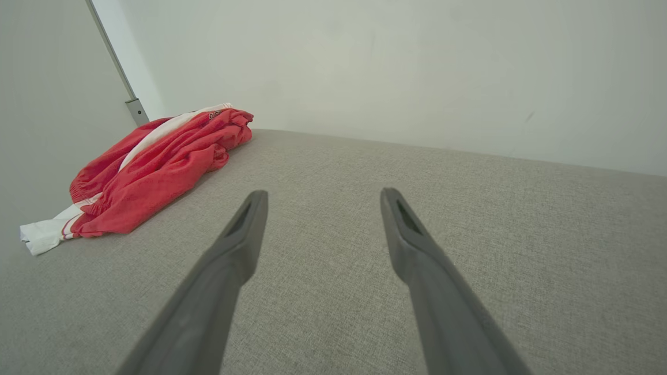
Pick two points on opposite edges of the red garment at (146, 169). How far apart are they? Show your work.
Real span ≈ 27.1 cm
Opposite edges: (76, 219), (233, 109)
Span in the image = √((233 − 76)² + (219 − 109)²) = 192 px
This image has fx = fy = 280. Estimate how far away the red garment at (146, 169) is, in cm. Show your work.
Depth = focal length × real span ÷ span in the image = 280 × 27.1 ÷ 192 = 39.5 cm
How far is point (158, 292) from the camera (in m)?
0.242
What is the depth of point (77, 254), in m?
0.320
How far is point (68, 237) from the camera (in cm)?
34.8
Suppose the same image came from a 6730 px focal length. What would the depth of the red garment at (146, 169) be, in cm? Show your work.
Depth = focal length × real span ÷ span in the image = 6730 × 27.1 ÷ 192 = 949.9 cm
